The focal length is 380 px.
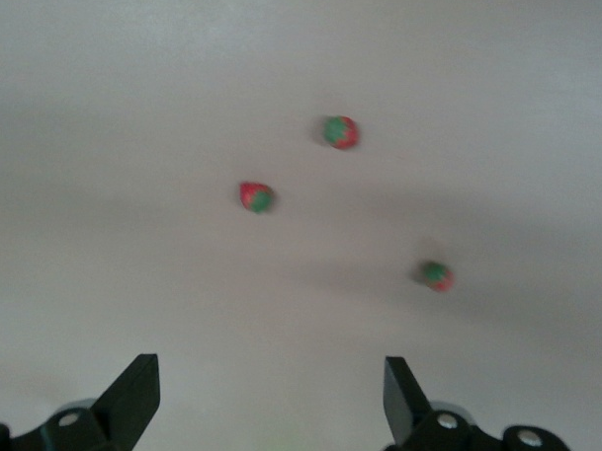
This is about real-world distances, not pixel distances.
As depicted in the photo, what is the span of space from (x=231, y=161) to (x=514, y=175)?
12.03 inches

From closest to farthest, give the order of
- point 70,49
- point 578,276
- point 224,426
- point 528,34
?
point 528,34 < point 70,49 < point 578,276 < point 224,426

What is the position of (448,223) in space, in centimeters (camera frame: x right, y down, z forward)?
(16.6, -0.2, 43.0)

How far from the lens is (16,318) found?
51.5cm

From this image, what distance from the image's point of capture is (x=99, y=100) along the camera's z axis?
0.410m

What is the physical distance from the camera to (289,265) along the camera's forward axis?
1.513ft

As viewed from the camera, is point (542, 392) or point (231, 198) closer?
point (231, 198)

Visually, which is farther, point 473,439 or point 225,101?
point 225,101

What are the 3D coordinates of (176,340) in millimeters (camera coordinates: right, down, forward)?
(-167, 155, 510)

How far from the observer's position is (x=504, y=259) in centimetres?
43.9

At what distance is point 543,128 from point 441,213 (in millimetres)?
131

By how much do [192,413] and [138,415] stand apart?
0.482 metres

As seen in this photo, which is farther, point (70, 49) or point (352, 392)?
point (352, 392)

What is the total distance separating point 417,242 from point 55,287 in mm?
461

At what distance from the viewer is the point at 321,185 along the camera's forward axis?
0.425 meters

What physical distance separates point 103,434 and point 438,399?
0.504m

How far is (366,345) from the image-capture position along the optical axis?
0.492 meters

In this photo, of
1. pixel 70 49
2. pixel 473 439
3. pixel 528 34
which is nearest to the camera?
pixel 473 439

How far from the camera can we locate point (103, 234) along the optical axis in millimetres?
463

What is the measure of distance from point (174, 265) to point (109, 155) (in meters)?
0.149

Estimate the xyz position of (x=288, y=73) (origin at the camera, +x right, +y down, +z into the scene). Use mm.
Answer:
(-13, -155, 388)

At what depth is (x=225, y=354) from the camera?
1.681 feet

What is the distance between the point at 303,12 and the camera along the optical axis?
36.8cm
